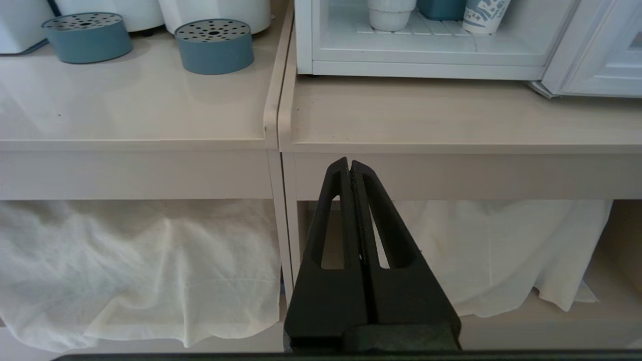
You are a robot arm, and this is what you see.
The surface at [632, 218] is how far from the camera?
Somewhere near 77.5 centimeters.

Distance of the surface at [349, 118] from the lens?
Around 41.1 centimeters.

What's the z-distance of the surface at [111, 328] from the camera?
Its depth is about 69.0 centimeters.

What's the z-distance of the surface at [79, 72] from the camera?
Looks like 50.5 centimeters.

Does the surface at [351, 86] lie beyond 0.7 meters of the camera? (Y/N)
N

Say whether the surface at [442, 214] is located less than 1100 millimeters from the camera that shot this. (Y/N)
Y

